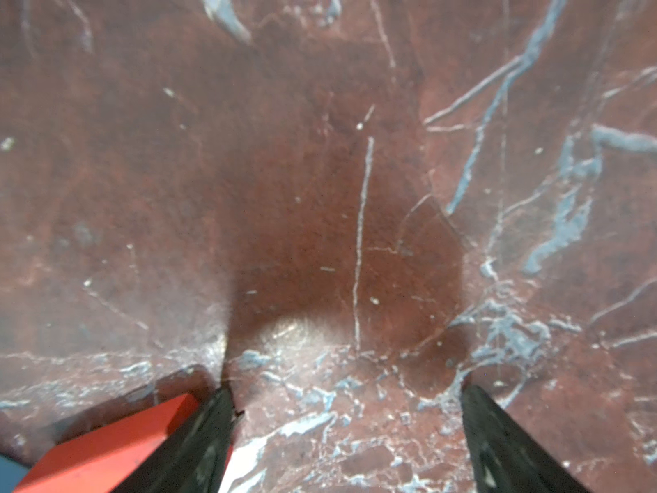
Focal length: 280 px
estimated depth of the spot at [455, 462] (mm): 109
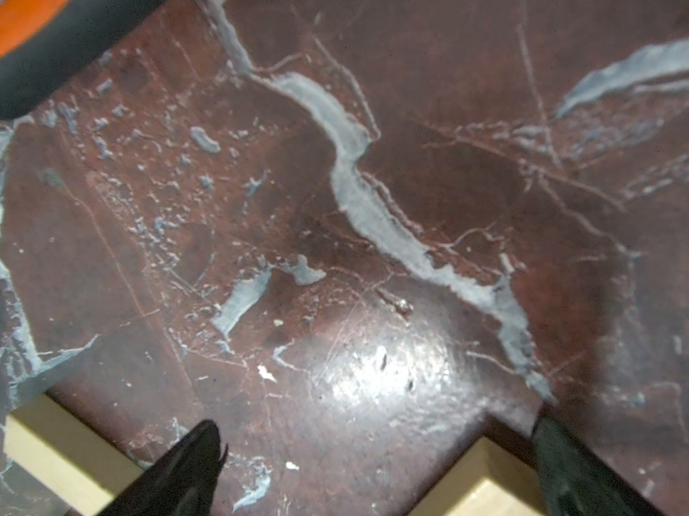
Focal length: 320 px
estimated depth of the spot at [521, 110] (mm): 70
